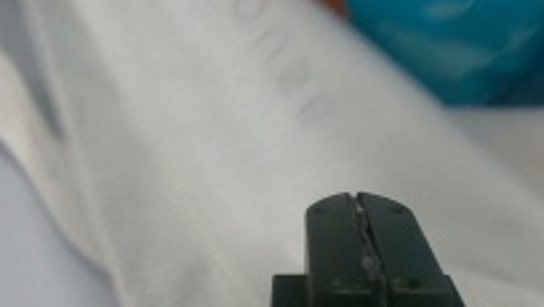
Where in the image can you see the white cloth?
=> (252, 132)
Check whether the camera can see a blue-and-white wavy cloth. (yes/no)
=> no
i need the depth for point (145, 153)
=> 188 mm
